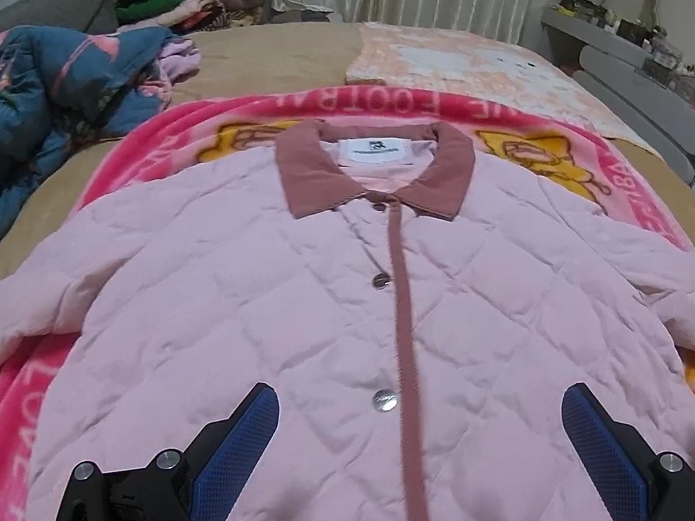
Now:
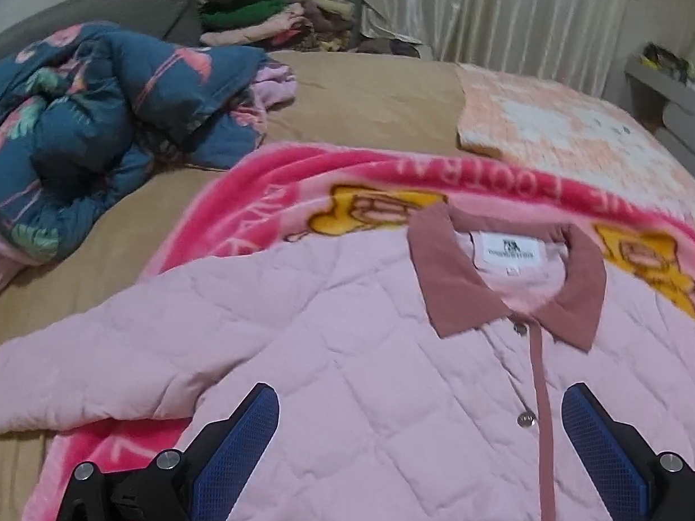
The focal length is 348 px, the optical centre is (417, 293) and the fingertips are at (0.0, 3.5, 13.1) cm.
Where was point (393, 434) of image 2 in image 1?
[245, 302]
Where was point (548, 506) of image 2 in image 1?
[408, 363]
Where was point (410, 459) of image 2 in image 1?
[260, 323]
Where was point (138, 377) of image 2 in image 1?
[44, 295]
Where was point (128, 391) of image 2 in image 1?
[36, 307]
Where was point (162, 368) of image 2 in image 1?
[61, 282]
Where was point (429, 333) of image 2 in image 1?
[287, 218]
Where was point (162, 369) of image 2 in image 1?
[61, 282]
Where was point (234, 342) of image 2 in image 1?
[118, 248]
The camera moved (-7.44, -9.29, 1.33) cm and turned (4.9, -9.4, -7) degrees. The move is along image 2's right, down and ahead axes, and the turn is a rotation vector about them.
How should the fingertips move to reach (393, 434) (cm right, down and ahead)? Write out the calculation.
Same point in image 1: (245, 302)
Lens distortion: too large to triangulate
Estimated depth: about 24.8 cm
Right of the camera: about -1.8 cm
Down from the camera: about 10.8 cm
Offset = (right, down, depth) - fingertips = (-1.8, 10.8, 24.8) - (0.0, 3.5, 13.1) = (-1.8, 7.3, 11.7) cm
Would closing now pinch that exact spot? no
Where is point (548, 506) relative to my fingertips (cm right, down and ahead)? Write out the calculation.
Same point in image 1: (408, 363)
Lens distortion: too large to triangulate
Estimated depth: about 21.3 cm
Right of the camera: about 9.9 cm
Down from the camera: about 16.2 cm
Offset = (right, down, depth) - fingertips = (9.9, 16.2, 21.3) - (0.0, 3.5, 13.1) = (9.9, 12.7, 8.2) cm
Would closing now pinch that exact spot? no
